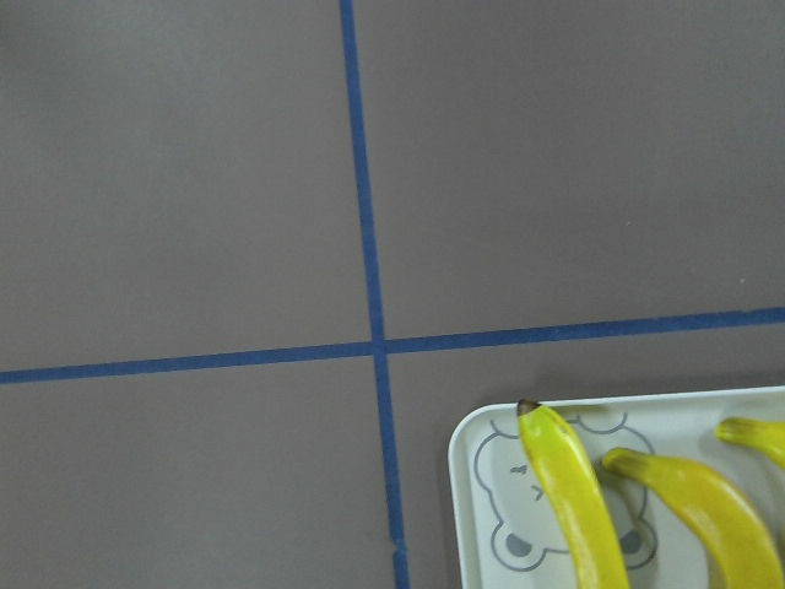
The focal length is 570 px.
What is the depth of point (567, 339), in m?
0.38
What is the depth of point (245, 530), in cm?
40.8
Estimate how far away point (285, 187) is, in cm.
41.7
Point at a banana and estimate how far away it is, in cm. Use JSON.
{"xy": [555, 450], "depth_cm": 33.8}
